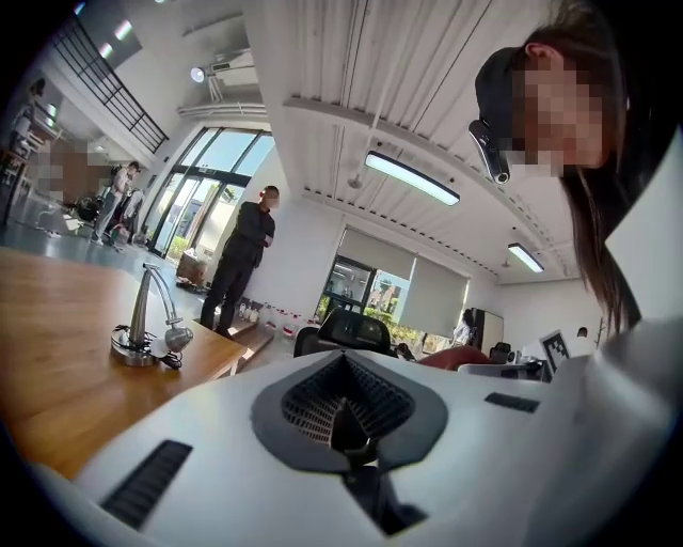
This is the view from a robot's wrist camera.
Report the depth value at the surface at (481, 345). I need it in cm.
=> 289 cm
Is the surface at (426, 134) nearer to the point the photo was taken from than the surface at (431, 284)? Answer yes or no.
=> Yes
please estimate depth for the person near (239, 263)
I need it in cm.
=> 148 cm
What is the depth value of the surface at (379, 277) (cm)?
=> 361 cm
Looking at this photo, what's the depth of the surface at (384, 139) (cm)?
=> 141 cm
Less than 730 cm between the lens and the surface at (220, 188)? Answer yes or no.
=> Yes
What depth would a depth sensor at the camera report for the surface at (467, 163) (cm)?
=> 141 cm
